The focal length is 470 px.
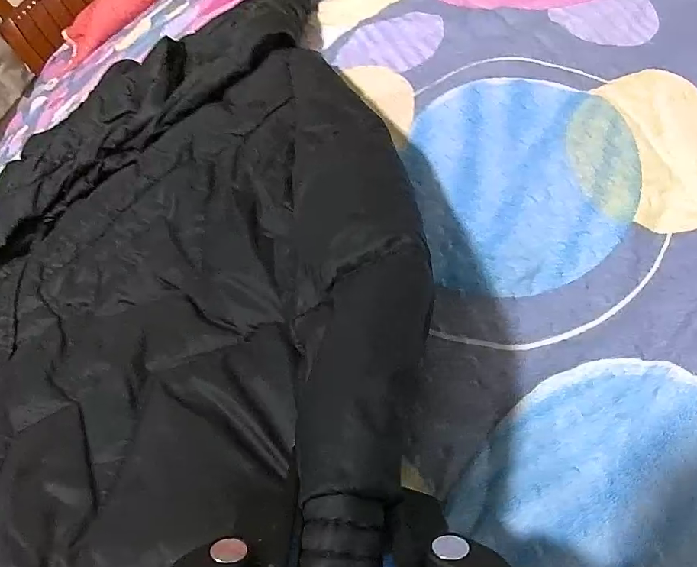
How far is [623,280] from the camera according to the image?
12.9 centimetres

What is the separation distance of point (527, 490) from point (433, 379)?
46mm

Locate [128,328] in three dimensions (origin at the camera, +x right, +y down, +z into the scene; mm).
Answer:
(-96, 18, 189)

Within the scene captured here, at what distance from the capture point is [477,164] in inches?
7.15

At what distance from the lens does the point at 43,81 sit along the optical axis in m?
1.473

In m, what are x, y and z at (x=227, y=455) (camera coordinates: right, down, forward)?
(-0.037, 0.052, 0.132)

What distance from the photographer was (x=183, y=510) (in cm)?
11.8

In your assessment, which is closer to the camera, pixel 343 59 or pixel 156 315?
pixel 156 315

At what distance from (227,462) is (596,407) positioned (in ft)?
0.356

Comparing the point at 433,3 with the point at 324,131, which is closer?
the point at 324,131

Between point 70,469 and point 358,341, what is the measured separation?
137mm

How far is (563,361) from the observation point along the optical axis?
4.93 inches

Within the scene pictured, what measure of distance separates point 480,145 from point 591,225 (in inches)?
2.45

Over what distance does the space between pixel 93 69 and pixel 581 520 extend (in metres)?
1.190

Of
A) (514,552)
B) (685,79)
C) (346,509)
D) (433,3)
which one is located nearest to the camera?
(346,509)

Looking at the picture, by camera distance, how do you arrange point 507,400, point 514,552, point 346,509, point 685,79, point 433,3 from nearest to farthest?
point 346,509, point 514,552, point 507,400, point 685,79, point 433,3

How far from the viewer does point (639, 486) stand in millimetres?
96

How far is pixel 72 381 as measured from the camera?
0.189 m

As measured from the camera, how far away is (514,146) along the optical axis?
179mm

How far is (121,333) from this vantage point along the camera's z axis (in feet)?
0.621

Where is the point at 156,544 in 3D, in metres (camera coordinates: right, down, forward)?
(-0.054, 0.072, 0.109)

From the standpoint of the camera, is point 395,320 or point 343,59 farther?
point 343,59

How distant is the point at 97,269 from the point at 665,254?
264 mm
